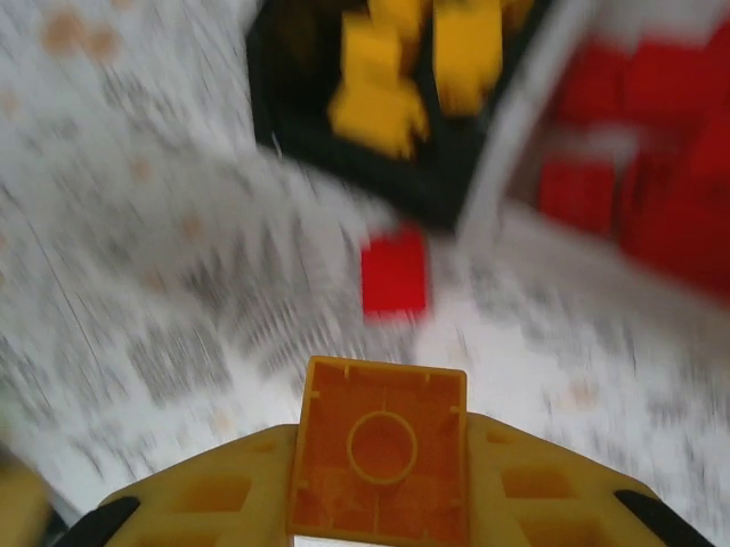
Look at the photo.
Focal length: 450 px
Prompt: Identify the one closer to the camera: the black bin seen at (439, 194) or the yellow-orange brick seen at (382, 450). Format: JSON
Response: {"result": "yellow-orange brick"}

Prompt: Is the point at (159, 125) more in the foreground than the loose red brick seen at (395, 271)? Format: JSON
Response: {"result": false}

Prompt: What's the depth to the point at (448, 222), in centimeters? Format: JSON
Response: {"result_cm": 20.2}

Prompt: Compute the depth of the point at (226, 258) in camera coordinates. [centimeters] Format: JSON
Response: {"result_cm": 27.3}

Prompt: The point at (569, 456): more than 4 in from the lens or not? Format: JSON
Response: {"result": false}

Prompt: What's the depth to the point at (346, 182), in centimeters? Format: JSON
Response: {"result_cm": 22.4}

